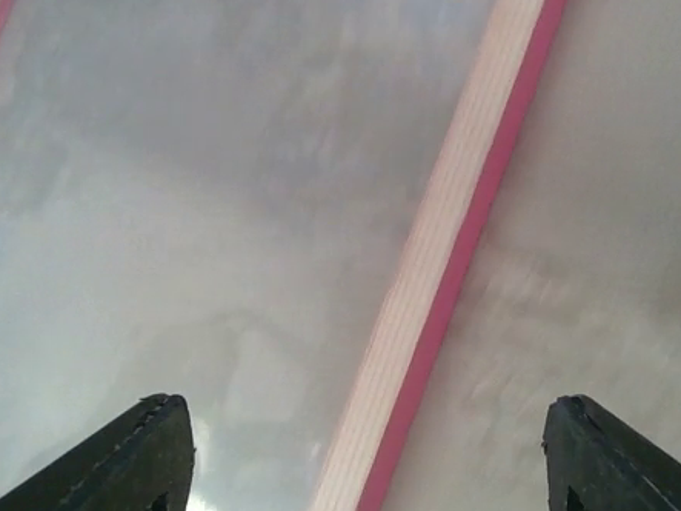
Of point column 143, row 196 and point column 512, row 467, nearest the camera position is point column 512, row 467.
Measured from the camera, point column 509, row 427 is 0.179 m away.
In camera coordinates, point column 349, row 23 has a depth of 0.231 m.
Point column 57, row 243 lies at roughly 0.291 m from the camera.
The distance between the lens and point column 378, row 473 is 0.184 m.
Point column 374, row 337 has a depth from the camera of 0.193 m.
